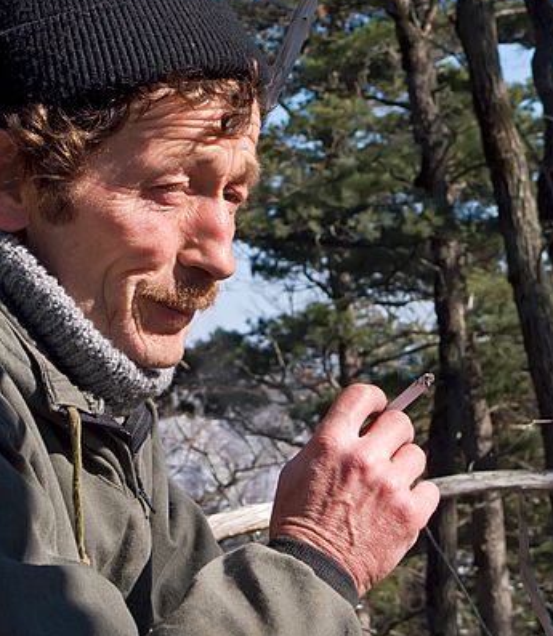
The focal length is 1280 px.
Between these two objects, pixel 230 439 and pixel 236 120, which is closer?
pixel 236 120

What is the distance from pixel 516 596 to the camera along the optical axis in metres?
19.2

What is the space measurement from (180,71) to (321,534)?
659 mm

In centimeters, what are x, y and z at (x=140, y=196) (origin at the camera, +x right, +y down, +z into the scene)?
(-18, -16, 172)

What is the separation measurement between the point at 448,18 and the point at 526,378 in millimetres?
4968

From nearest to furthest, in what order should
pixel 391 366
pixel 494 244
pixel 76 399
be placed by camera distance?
pixel 76 399 < pixel 494 244 < pixel 391 366

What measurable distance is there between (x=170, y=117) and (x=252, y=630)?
28.4 inches

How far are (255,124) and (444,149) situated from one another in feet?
43.7

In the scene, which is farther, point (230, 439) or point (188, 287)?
point (230, 439)

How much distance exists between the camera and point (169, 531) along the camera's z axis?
2.00m

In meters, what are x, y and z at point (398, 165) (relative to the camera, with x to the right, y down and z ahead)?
(1.50, -1.87, 15.70)

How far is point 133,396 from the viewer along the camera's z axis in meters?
1.77

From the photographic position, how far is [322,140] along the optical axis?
1629 cm

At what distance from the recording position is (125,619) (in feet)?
4.34

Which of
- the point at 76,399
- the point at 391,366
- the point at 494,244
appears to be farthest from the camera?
the point at 391,366

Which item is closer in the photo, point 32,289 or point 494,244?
point 32,289

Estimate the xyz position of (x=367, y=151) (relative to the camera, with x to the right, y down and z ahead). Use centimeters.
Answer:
(113, -206, 1577)

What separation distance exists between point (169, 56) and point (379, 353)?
16.1 m

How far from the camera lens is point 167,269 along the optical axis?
1754mm

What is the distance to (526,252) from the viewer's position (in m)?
10.7

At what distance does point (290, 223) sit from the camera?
15482 millimetres

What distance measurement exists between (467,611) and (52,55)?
56.1 ft

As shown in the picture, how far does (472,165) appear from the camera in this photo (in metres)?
15.3
